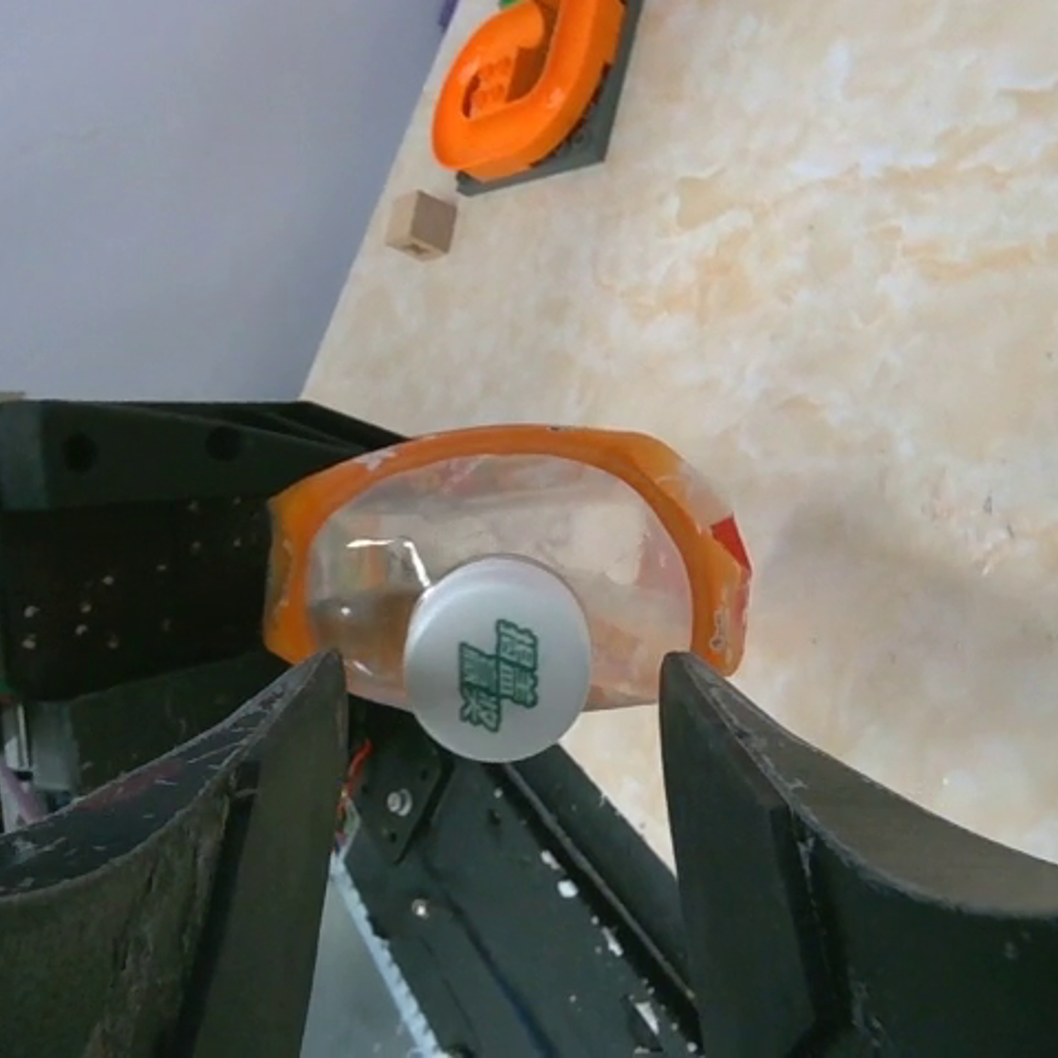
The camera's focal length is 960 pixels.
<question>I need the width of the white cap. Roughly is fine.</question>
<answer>30 millimetres</answer>
